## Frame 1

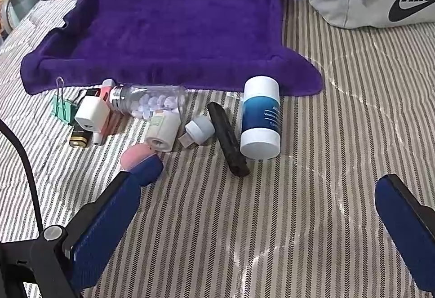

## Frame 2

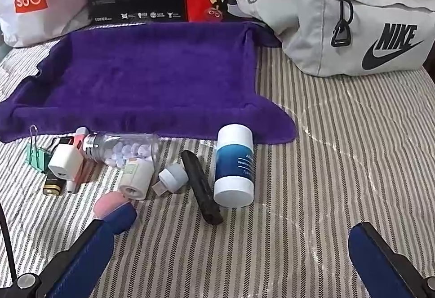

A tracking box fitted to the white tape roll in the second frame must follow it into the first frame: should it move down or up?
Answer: up
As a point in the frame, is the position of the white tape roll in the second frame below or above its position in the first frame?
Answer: below
